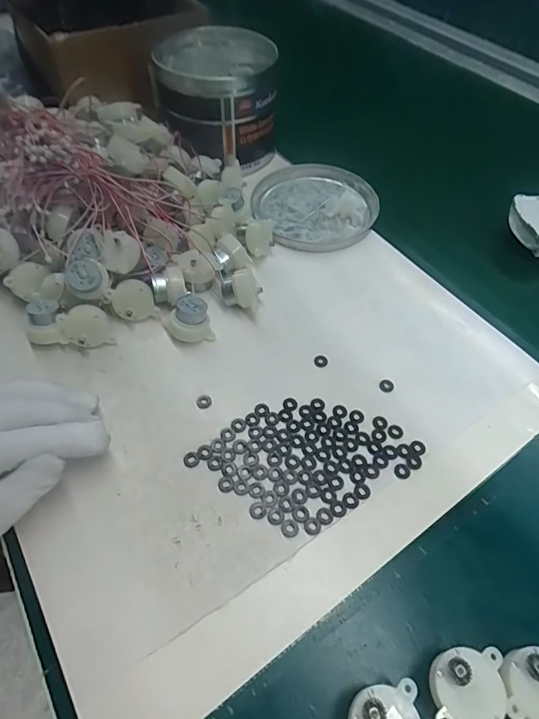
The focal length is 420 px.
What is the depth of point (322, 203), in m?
0.437
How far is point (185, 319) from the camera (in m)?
0.325
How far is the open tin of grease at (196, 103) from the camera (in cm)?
47.6
